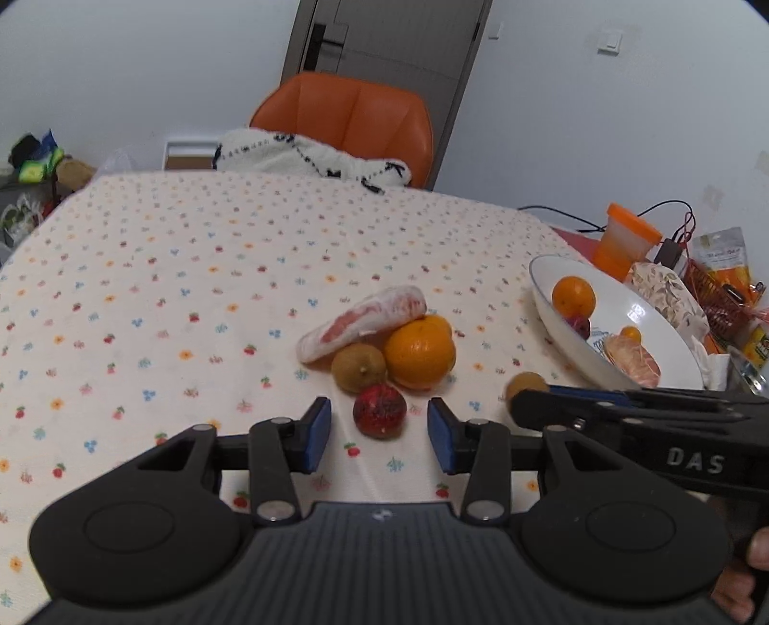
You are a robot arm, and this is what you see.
1. To touch the orange-lidded cup, would the camera have to travel farther than the brown fruit @ (358, 368) is from it?
yes
2. To drag the orange-lidded cup away from the dark red fruit @ (380, 411), should I pull it rightward in the picture?
yes
3. If you removed whichever of the orange-lidded cup or the brown fruit @ (358, 368) is further left in the image, which would remain?
the orange-lidded cup
4. Suppose the brown fruit @ (358, 368) and the orange-lidded cup were shifted, keeping their distances from the camera, so it looked straight through both. Which would be in front, the orange-lidded cup or the brown fruit @ (358, 368)?
the brown fruit
